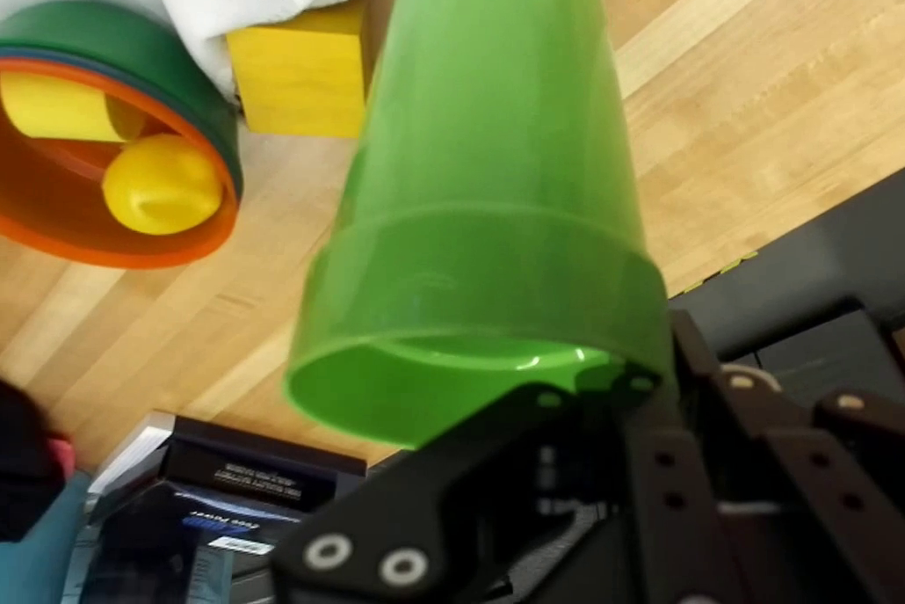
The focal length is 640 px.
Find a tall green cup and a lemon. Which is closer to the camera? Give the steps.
Tall green cup: pixel (488, 191), depth ≈ 12.5 cm
Lemon: pixel (162, 185), depth ≈ 28.7 cm
Comparison: 12.5 < 28.7
Answer: tall green cup
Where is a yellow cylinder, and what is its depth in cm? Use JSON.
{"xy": [62, 108], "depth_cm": 25.2}
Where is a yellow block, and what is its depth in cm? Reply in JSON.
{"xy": [300, 81], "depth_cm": 26.7}
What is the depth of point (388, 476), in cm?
9.7
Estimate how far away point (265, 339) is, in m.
0.487
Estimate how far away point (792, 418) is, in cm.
11.6
